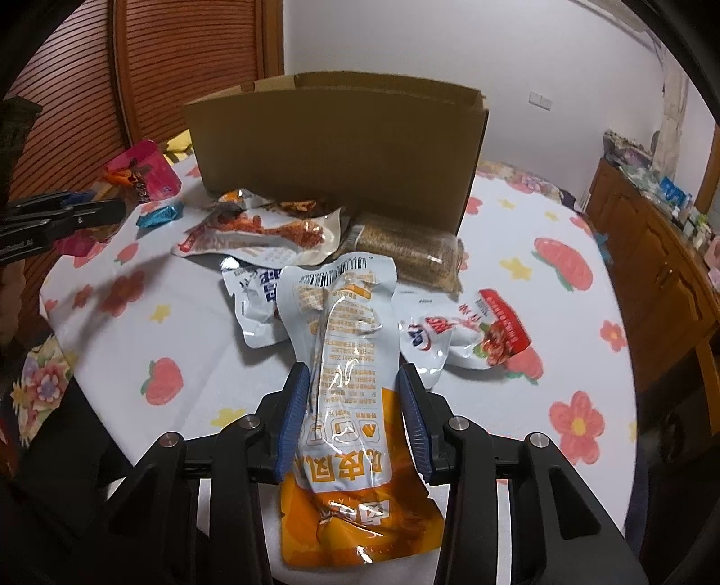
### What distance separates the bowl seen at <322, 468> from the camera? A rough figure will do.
not visible

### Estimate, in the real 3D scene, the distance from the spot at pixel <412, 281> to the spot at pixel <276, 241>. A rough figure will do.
11 cm

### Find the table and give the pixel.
<189, 315>

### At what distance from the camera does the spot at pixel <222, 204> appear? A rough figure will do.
23 cm

